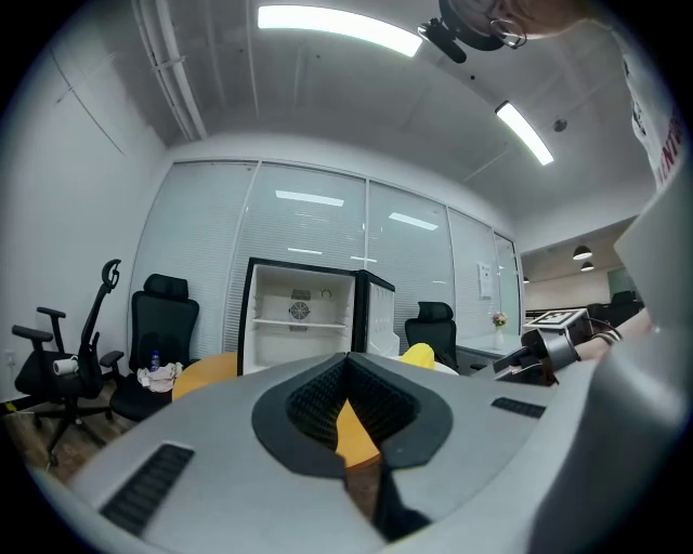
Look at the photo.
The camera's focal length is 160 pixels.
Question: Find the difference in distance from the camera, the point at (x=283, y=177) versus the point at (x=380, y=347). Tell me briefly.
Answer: It's 63.0 centimetres farther away.

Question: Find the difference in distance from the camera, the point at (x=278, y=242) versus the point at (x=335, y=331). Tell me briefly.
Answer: It's 44.1 centimetres farther away.

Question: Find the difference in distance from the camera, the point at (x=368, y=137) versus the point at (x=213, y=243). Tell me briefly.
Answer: It's 62.0 centimetres farther away.

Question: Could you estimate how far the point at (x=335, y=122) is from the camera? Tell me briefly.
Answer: 158.7 centimetres, roughly.

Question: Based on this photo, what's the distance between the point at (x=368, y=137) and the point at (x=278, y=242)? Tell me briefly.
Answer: Estimated: 172.5 centimetres.

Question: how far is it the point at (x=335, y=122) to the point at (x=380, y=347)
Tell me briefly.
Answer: Somewhere around 240.6 centimetres.

